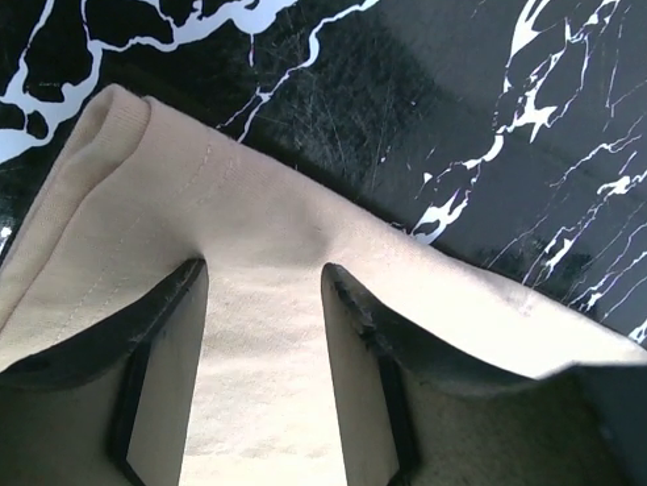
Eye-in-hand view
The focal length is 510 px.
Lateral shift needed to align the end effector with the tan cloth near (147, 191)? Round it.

3cm left, roughly.

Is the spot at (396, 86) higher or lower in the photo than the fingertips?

In the photo, the spot at (396, 86) appears higher than the fingertips.

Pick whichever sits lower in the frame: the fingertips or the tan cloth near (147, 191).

The fingertips are lower in the frame.

